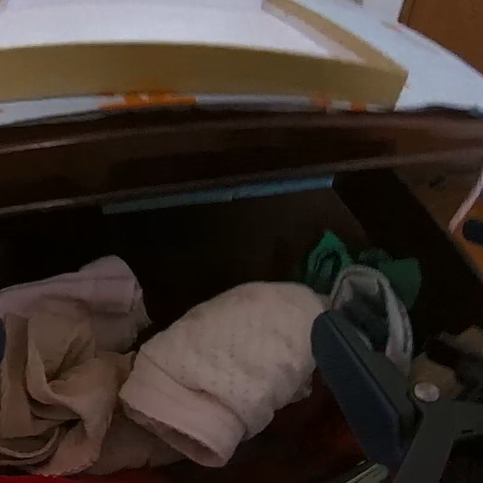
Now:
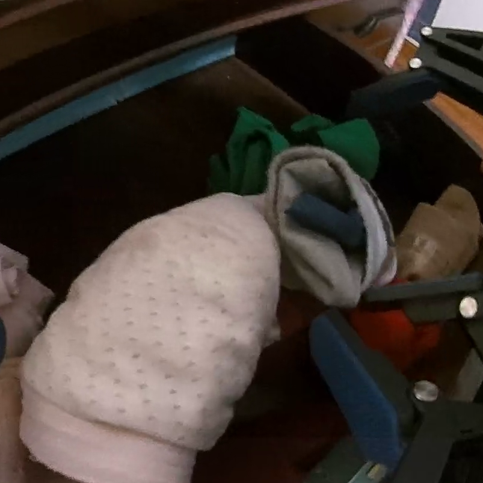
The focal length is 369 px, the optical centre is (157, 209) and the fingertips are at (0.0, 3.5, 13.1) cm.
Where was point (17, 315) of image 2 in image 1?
[124, 324]
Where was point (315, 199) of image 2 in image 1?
[362, 303]
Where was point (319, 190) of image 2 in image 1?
[366, 298]
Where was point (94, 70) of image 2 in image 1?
[227, 173]
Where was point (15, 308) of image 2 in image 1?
[126, 318]
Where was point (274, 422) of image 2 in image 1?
[284, 460]
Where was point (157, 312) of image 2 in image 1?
[250, 334]
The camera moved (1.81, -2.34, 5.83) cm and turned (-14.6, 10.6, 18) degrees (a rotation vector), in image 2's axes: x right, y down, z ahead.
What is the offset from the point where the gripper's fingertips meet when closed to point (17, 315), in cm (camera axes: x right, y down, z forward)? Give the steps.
Same point in image 1: (124, 324)
Lens distortion: large, but it has little effect on this depth
With the camera's turn undone = (124, 324) rotated by (14.6, -10.6, -18) degrees = (80, 244)
Disparity in y = 244 - 315 = -71 px
Pixels from centre = 244 - 209 = 35 px
Depth = (focal length × move down - pixels from centre × move ahead) / disparity = (369 × (-2.34) - 35 × 5.83) / (-71) = (-863.46 - 204.05) / (-71) = -1067.51 / (-71) = 15.0 cm
Right of the camera ≈ -6.2 cm
Down from the camera ≈ 4.7 cm
From the fingertips = (right, down, depth) - fingertips = (-6.2, 4.7, 15.0) - (0.0, 3.5, 13.1) = (-6.2, 1.2, 1.9) cm
Between the fingers? no
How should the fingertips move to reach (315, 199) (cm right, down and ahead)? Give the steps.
Same point in image 1: (362, 303)
Lens distortion: too large to triangulate
Estimated depth ≈ 11.7 cm
Right of the camera ≈ 5.4 cm
Down from the camera ≈ -0.3 cm
From the fingertips = (right, down, depth) - fingertips = (5.4, -0.3, 11.7) - (0.0, 3.5, 13.1) = (5.4, -3.8, -1.4) cm
Between the fingers? no
